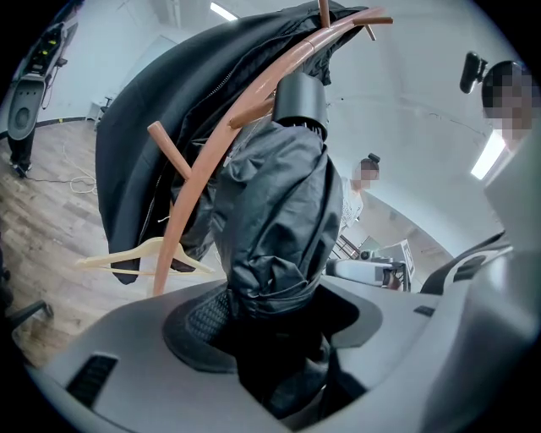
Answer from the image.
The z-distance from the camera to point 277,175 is 7 centimetres.
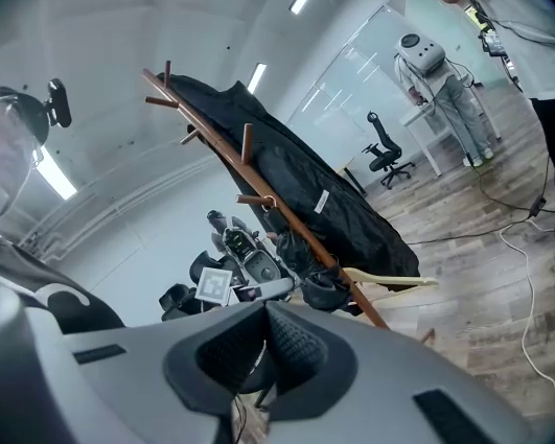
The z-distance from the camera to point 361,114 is 255 centimetres.
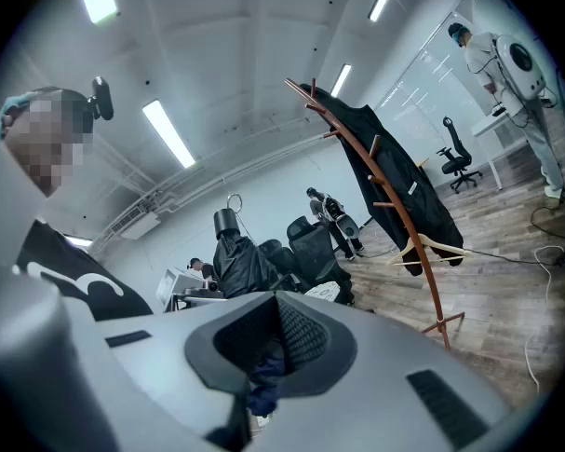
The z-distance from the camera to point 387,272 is 143 centimetres.
